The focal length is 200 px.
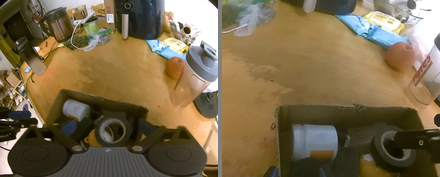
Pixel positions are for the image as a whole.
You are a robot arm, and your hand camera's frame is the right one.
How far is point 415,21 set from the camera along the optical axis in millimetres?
648

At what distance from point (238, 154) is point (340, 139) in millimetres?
158

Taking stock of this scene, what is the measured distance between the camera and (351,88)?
16.55 inches

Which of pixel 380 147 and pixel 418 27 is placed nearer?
pixel 380 147

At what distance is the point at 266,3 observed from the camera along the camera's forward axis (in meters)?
0.589

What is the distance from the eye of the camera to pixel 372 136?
1.020 ft

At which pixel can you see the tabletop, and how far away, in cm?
[301, 60], 43.6 cm

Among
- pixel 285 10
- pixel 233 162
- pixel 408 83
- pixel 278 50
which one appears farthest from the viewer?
pixel 285 10

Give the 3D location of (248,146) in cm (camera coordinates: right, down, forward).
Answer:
(-12.6, 8.7, 27.6)

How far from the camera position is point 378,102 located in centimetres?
41.6

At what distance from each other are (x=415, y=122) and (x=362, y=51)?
26.3 cm

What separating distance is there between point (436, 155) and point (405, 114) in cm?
19.1

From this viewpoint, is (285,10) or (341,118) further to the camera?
(285,10)

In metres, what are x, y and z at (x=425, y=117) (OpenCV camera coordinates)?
(0.229, 0.059, 0.436)

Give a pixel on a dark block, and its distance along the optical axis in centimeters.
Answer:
(362, 136), 31.4 centimeters

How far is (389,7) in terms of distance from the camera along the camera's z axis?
0.617m

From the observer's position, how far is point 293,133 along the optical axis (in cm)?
25.1

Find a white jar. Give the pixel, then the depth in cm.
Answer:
[315, 139], 25.5 cm

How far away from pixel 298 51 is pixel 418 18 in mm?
442

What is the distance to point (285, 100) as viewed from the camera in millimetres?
353
